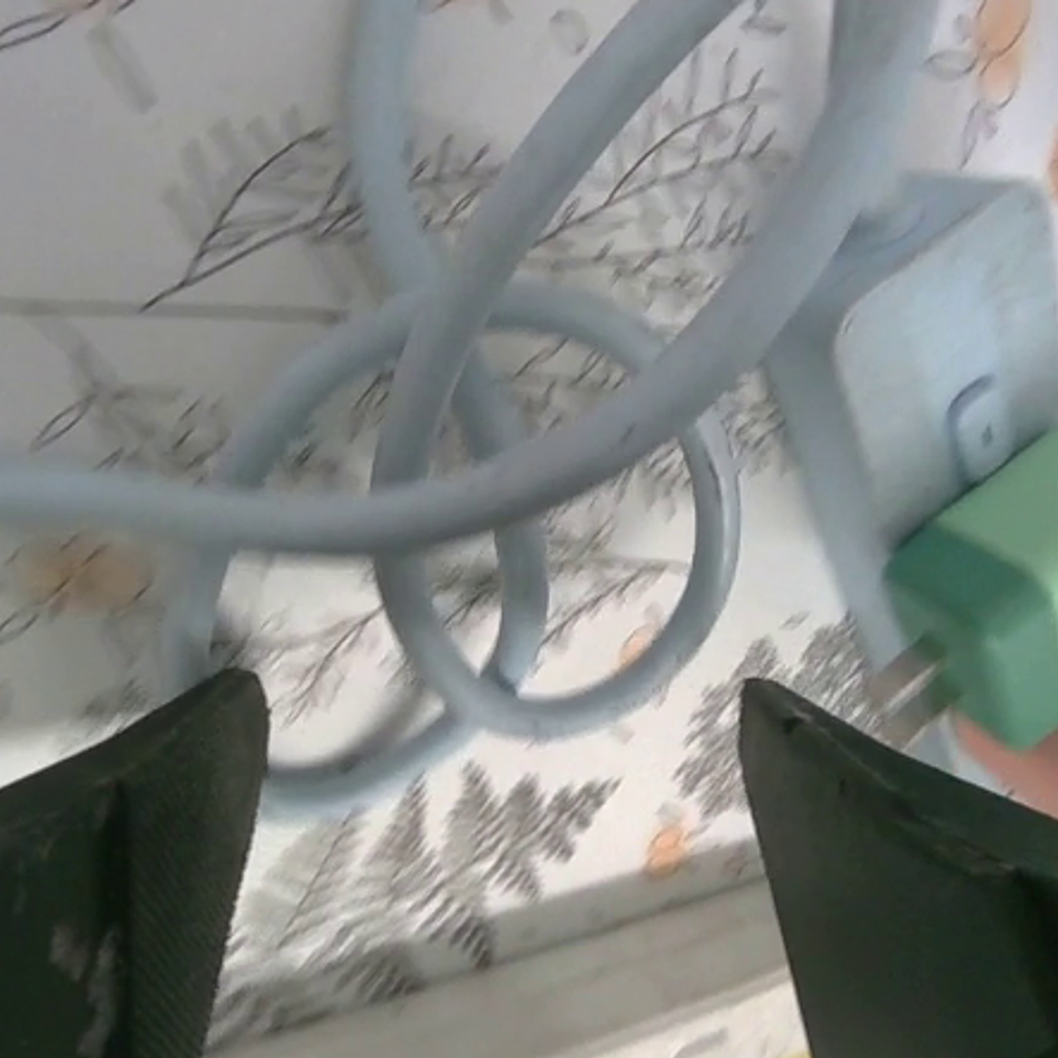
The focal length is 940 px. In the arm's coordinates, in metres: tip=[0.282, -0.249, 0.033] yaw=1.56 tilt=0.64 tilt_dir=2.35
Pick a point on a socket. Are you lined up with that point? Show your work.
Socket: pixel (930, 359)
Spot straight below the gripper: (466, 661)
Error right in the image ≈ 0.075 m
Error up in the image ≈ 0.048 m
Image right, in the arm's axes = (cos(yaw), sin(yaw)) = (cos(1.56), sin(1.56)) = (0.011, 1.000)
Image up, in the arm's axes = (-sin(yaw), cos(yaw)) = (-1.000, 0.011)
Move = error right × image right + error up × image up = 0.075 × (0.011, 1.000) + 0.048 × (-1.000, 0.011) = (-0.047, 0.076) m
Goal = tip + move = (0.282, -0.249) + (-0.047, 0.076) = (0.235, -0.173) m
Length of the move = √((-0.047)² + 0.076²) = 0.089 m
Lined up (within 0.02 m)? 0.089 ≥ 0.02, so no
